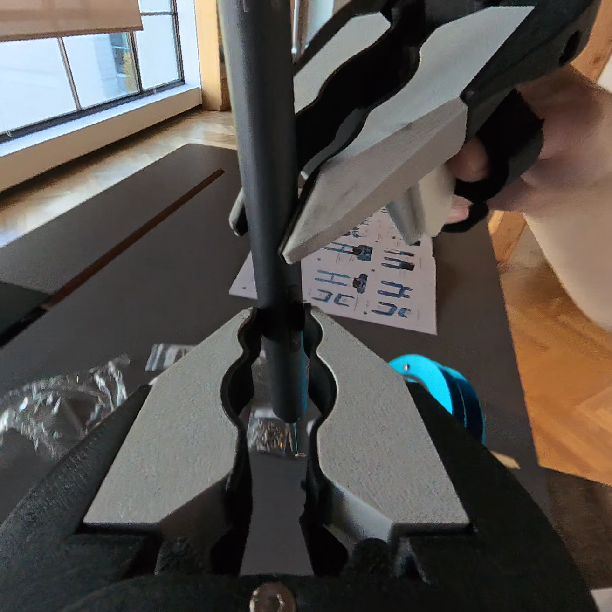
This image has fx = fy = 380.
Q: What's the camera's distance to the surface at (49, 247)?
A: That's 580 mm.
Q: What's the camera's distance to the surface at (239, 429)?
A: That's 79 mm.
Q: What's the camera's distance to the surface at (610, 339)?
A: That's 2468 mm.
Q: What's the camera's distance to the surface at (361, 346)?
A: That's 109 mm.
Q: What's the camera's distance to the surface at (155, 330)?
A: That's 452 mm.
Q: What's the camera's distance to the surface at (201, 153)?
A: That's 990 mm.
